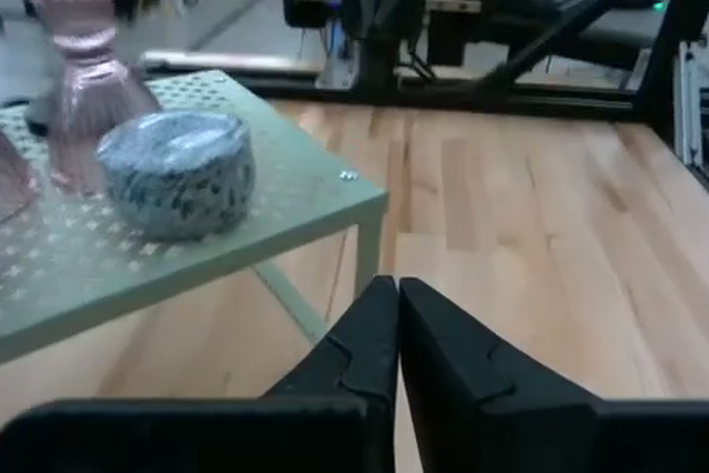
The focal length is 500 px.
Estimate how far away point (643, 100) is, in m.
0.626
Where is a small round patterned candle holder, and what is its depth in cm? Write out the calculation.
Location: (175, 157)
Edges: (106, 183), (254, 168)
Apparent span = √((254 - 106)² + (183 - 168)²) = 149 px
Actual span ≈ 5.9 cm
Depth = focal length × actual span / apparent span = 500 × 5.9 / 149 = 19.8 cm
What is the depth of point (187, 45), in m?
3.610
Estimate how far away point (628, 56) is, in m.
0.771
